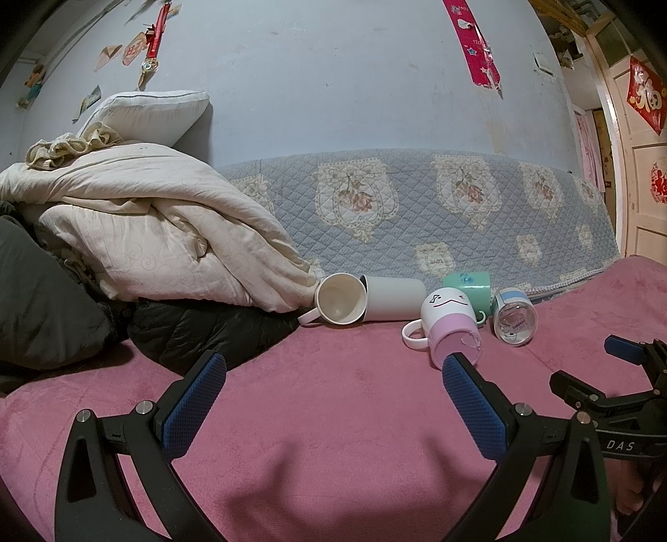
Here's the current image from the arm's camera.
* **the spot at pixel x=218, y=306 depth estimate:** 314 mm.
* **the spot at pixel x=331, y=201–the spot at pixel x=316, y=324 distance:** 294 mm.
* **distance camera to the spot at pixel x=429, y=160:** 556 mm.
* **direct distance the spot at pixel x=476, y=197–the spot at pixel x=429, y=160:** 151 mm.
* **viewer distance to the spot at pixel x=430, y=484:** 127 mm.
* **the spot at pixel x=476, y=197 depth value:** 551 mm.
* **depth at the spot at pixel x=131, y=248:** 244 mm.
